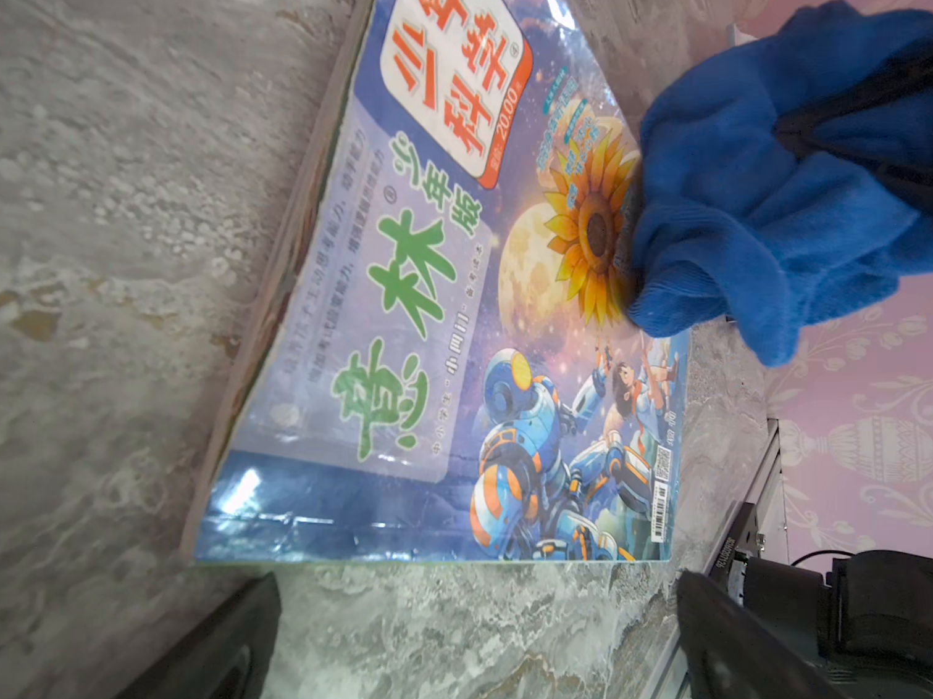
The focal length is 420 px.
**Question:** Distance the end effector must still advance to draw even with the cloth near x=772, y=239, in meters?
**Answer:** Approximately 0.116 m.

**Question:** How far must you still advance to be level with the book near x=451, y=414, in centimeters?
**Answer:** Roughly 5.0 cm.

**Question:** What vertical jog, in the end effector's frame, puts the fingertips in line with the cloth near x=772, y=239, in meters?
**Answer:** It's 0.052 m up in the gripper's frame.

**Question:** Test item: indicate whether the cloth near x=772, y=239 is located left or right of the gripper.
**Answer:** Confirmed: right.

